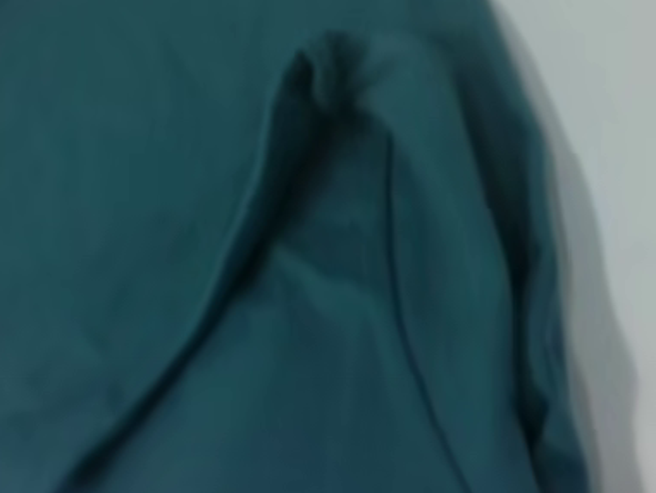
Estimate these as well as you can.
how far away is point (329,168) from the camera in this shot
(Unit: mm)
about 329 mm
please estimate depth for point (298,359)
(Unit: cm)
about 30.5 cm
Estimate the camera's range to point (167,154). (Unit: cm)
about 37.4 cm
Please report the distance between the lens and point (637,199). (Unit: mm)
about 282 mm
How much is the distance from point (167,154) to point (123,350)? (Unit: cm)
about 7.5 cm
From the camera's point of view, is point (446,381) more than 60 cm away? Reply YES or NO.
NO
